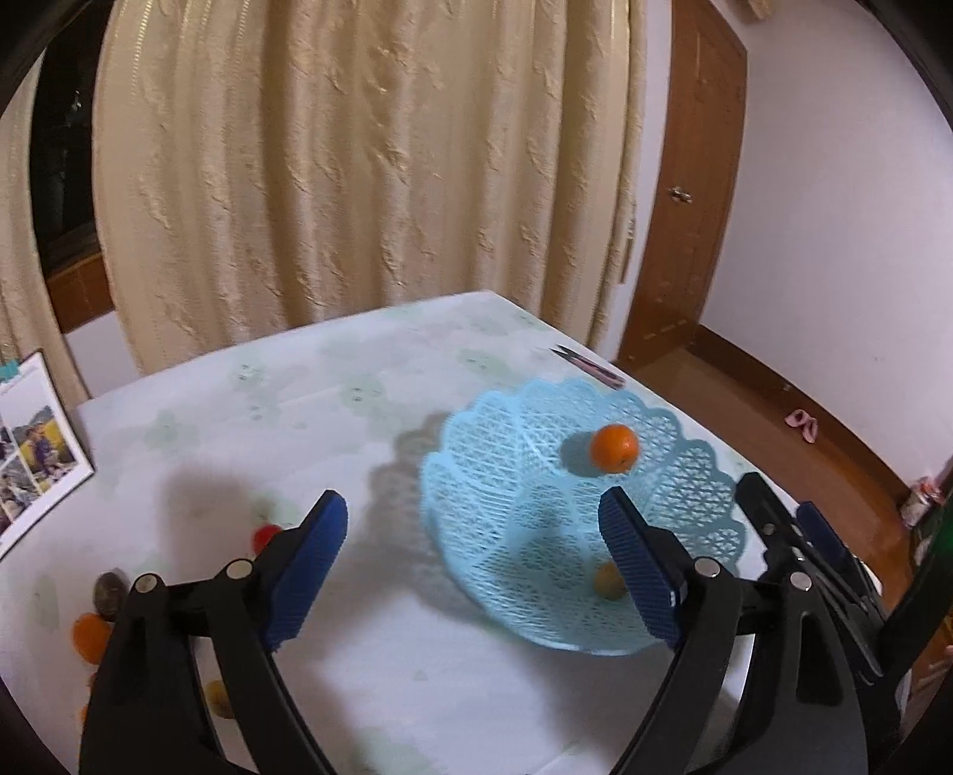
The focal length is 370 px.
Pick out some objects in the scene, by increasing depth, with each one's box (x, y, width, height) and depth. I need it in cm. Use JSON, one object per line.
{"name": "yellow-brown round fruit", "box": [593, 562, 34, 39], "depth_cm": 19.1}
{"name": "red ball", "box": [252, 524, 30, 32], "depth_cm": 19.3}
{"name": "orange fruit", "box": [590, 424, 50, 49], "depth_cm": 25.4}
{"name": "light blue plastic basket", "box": [421, 379, 325, 276], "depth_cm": 25.9}
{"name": "scissors", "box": [552, 345, 73, 45], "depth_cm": 39.3}

